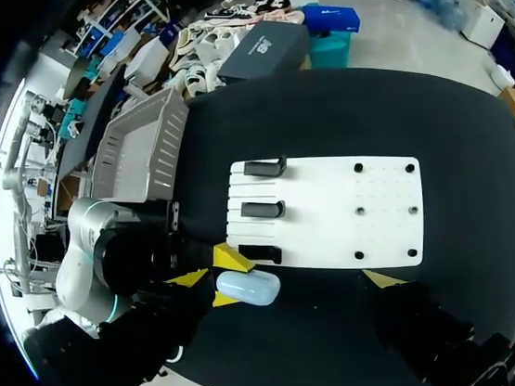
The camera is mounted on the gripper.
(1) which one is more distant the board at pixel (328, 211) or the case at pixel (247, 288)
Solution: Out of the board at pixel (328, 211) and the case at pixel (247, 288), the one further from the camera is the board.
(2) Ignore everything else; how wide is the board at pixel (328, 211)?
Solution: In reality, the board at pixel (328, 211) is 15.8 cm wide.
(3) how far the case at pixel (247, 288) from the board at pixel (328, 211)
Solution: The real-world distance between the case at pixel (247, 288) and the board at pixel (328, 211) is approximately 16.1 cm.
